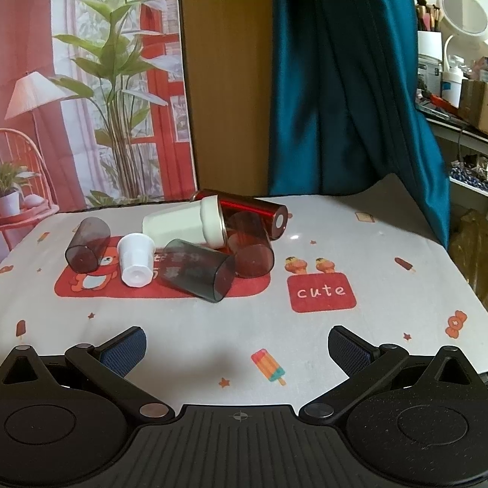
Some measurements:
- cream cup (x, y): <183, 225>
- the small white cup seen at <135, 260> estimated length: 3.1 inches
- brown cup (x, y): <250, 246>
